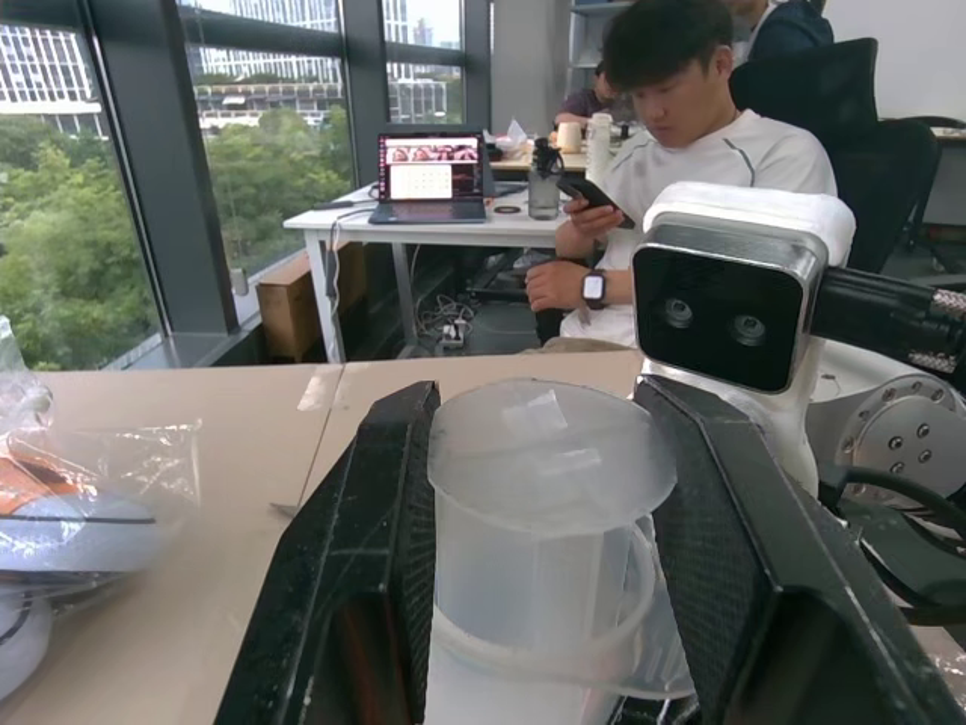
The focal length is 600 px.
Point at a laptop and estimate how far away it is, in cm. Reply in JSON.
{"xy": [430, 169], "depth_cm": 147.6}
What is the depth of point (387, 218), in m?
1.364
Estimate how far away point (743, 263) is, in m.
0.126
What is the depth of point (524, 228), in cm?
130.8
